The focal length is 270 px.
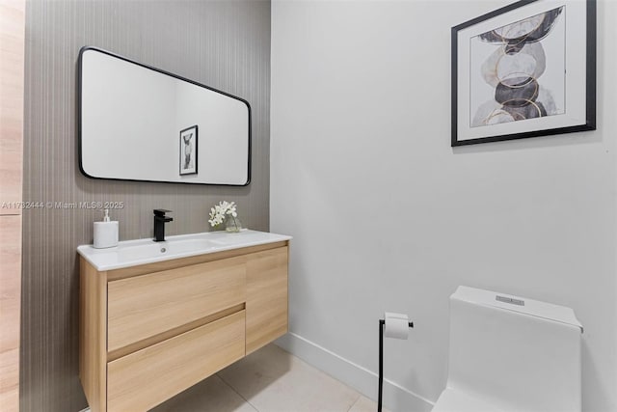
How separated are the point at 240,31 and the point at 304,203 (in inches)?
51.2

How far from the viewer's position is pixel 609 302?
97cm

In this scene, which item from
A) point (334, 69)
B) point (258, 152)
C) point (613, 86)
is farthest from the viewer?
point (258, 152)

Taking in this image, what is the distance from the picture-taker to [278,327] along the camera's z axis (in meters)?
1.65

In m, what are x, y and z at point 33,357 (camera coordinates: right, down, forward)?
(-1.20, 0.66, 1.19)

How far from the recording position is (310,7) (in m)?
1.87

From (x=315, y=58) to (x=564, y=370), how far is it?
1.99 meters

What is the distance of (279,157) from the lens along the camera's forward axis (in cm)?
210

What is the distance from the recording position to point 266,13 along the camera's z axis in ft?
6.97

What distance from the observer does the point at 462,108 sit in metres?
1.26

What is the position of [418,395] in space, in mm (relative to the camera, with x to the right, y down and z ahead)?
(561, 960, 1389)

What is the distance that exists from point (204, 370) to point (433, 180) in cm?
142

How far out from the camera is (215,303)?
1313mm

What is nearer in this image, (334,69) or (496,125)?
(496,125)

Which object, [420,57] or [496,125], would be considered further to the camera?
[420,57]

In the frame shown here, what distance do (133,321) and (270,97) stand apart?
175cm

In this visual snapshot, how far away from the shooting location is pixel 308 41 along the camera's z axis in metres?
1.90

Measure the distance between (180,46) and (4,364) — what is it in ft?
5.53

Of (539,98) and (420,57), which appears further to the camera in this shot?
(420,57)

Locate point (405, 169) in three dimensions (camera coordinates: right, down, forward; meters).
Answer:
(0.51, -0.19, 1.44)

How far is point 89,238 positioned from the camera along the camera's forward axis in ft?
4.35

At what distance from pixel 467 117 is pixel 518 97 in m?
0.19

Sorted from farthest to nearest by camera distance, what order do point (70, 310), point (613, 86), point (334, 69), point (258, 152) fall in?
point (258, 152), point (334, 69), point (70, 310), point (613, 86)
